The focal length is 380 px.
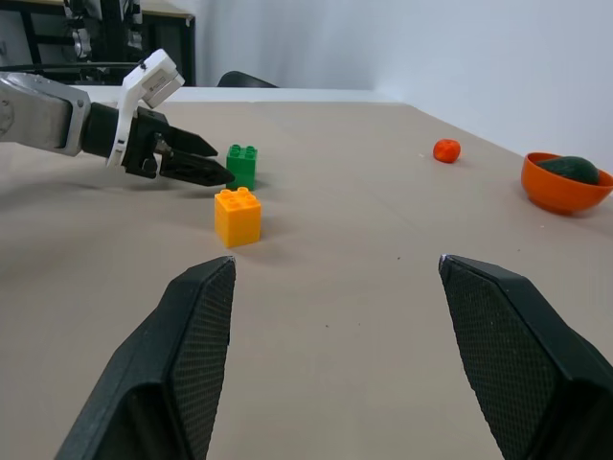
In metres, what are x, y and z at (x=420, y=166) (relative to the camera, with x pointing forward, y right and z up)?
(0.567, 0.175, 0.094)

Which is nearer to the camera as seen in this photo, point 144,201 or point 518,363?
point 518,363

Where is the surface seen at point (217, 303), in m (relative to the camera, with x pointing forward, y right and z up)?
(0.084, -0.019, -0.017)

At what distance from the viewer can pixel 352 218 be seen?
0.399 m

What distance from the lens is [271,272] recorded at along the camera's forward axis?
304mm

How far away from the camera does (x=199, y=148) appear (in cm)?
40.9

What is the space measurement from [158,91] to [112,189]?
113 mm

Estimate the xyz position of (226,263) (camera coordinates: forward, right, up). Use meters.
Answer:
(0.097, -0.020, -0.009)

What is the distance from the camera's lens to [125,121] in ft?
1.101

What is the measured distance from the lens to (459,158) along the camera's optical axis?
2.068ft

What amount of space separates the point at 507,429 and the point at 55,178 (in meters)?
0.437

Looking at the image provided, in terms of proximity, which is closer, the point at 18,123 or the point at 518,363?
the point at 518,363

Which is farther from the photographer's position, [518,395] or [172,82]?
[172,82]

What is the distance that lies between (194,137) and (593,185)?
18.68 inches

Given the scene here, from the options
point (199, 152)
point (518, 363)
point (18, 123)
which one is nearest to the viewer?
point (518, 363)

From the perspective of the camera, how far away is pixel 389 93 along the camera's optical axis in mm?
976

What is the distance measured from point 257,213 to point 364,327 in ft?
0.418

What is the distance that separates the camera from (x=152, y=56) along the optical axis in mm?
337

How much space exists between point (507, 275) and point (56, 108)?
1.203ft

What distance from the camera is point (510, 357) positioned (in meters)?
0.070

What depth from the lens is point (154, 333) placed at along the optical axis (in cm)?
6.5

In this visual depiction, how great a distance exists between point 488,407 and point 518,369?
0.016 meters

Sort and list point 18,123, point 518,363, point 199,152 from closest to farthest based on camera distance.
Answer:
point 518,363, point 18,123, point 199,152
